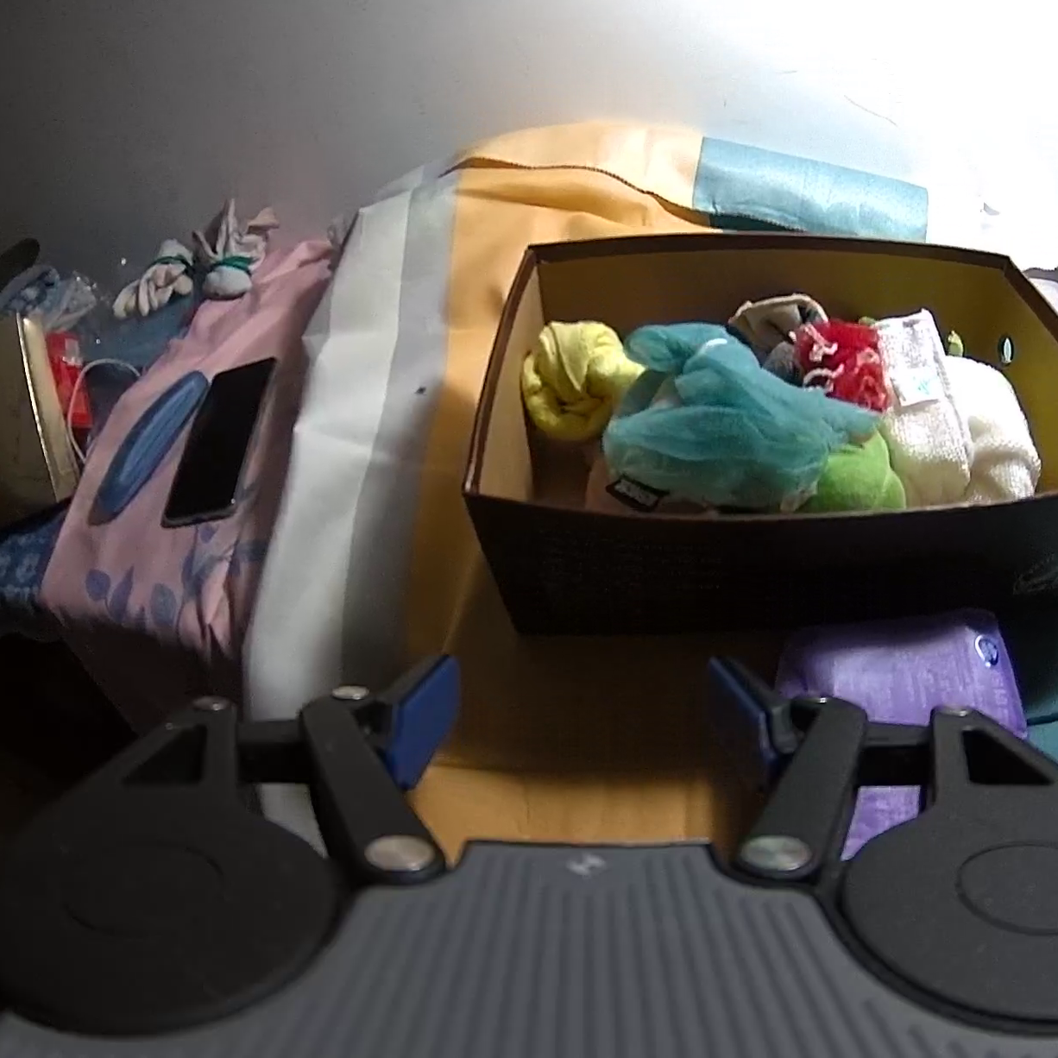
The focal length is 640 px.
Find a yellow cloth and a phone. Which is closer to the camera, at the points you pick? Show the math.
Yellow cloth: pixel (571, 376), depth ≈ 34.4 cm
Phone: pixel (218, 442), depth ≈ 46.4 cm
Depths: 34.4 < 46.4
Closer to the camera: yellow cloth
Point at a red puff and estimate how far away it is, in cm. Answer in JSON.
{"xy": [840, 360], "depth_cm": 29.6}
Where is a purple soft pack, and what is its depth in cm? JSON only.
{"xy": [916, 677], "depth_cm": 22.3}
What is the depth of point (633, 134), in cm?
53.5
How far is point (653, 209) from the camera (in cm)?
53.3
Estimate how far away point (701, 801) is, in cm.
26.2
